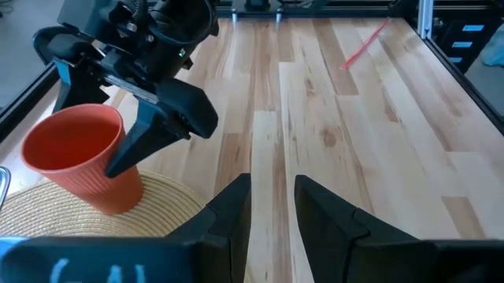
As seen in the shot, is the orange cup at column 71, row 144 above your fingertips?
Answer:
yes
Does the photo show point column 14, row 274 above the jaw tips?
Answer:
no
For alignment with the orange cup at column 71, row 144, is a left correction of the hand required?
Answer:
yes
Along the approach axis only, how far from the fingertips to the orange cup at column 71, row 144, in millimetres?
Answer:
142
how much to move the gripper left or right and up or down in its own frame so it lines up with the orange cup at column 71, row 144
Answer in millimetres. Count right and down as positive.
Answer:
[-195, 32]
